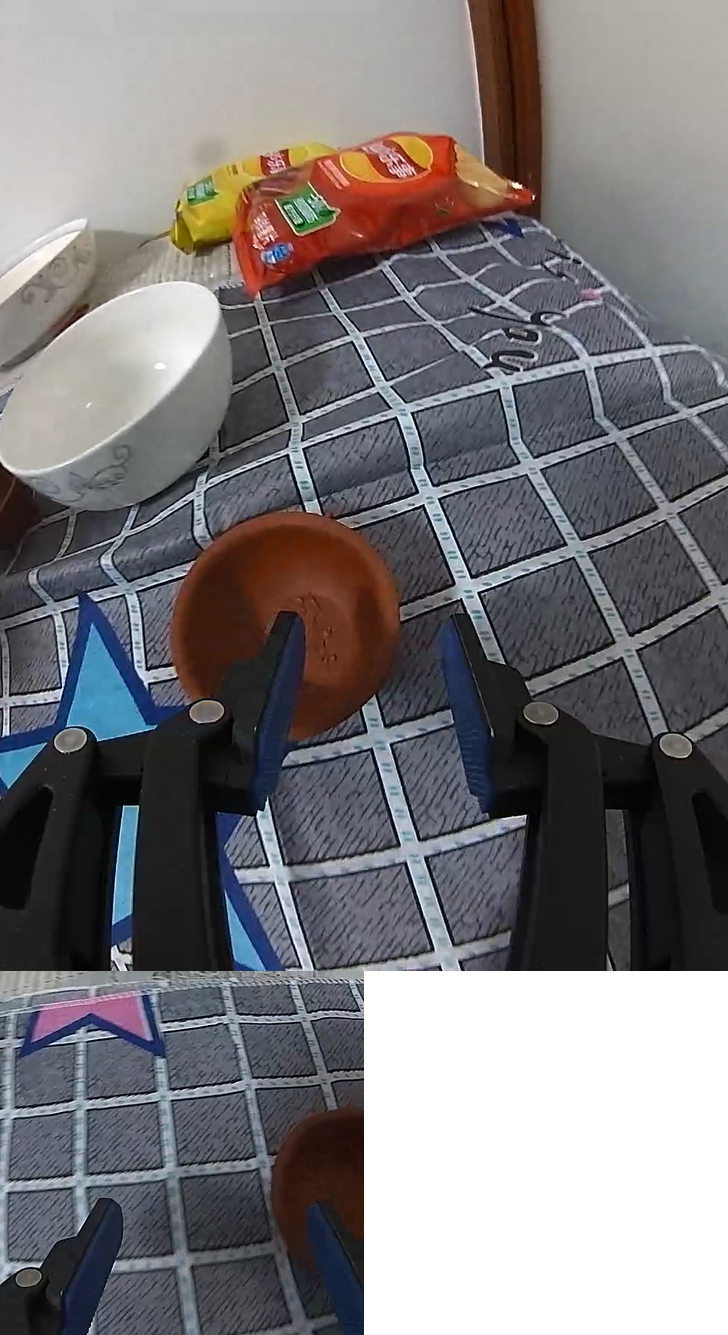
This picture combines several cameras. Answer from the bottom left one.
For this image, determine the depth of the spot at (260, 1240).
153 millimetres
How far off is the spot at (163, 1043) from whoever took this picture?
184 millimetres
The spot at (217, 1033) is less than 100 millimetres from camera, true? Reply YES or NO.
NO
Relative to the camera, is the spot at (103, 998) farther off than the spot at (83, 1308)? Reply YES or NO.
YES
